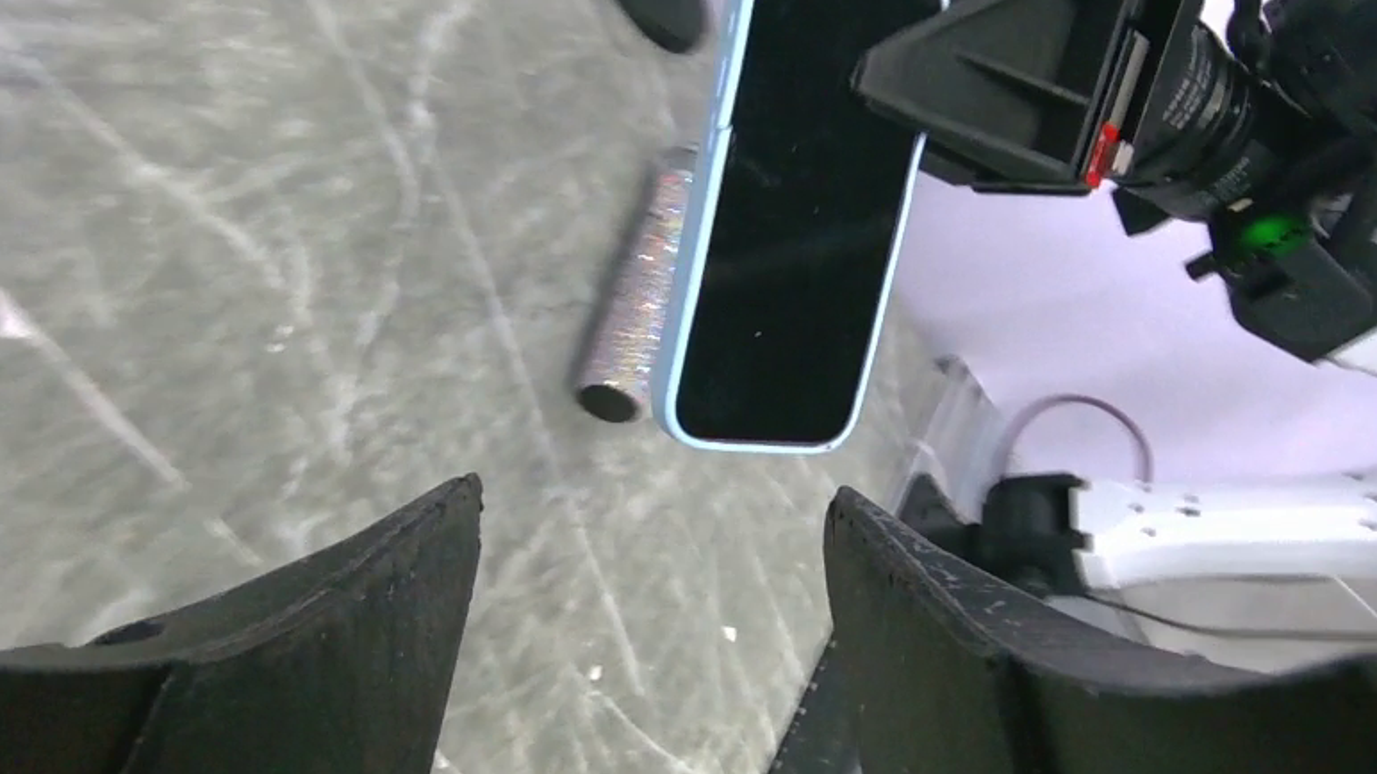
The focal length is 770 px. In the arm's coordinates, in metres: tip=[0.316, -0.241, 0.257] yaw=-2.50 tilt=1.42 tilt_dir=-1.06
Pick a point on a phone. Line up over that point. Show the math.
Phone: at (808, 163)
Spot straight below the gripper: (284, 657)
Gap right in the picture ≈ 0.046 m
Gap up in the picture ≈ 0.112 m
Picture right, in the arm's axes = (cos(yaw), sin(yaw)) = (cos(-2.50), sin(-2.50)) = (-0.801, -0.598)
Picture up, in the arm's axes = (-sin(yaw), cos(yaw)) = (0.598, -0.801)
Move = gap right × picture right + gap up × picture up = 0.046 × (-0.801, -0.598) + 0.112 × (0.598, -0.801) = (0.030, -0.117) m
Goal = tip + move = (0.316, -0.241) + (0.030, -0.117) = (0.346, -0.358) m
Length of the move = √(0.030² + (-0.117)²) = 0.121 m
Lined up before moving (within 0.02 m)? 0.121 ≥ 0.02, so no
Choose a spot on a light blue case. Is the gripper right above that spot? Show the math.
Light blue case: at (719, 104)
Spot straight below the gripper: (284, 657)
Gap right in the picture ≈ 0.015 m
Gap up in the picture ≈ 0.115 m
Picture right, in the arm's axes = (cos(yaw), sin(yaw)) = (cos(-2.50), sin(-2.50)) = (-0.801, -0.598)
Picture up, in the arm's axes = (-sin(yaw), cos(yaw)) = (0.598, -0.801)
Move = gap right × picture right + gap up × picture up = 0.015 × (-0.801, -0.598) + 0.115 × (0.598, -0.801) = (0.057, -0.101) m
Goal = tip + move = (0.316, -0.241) + (0.057, -0.101) = (0.373, -0.342) m
Length of the move = √(0.057² + (-0.101)²) = 0.116 m
Lined up (within 0.02 m)? 0.116 ≥ 0.02, so no
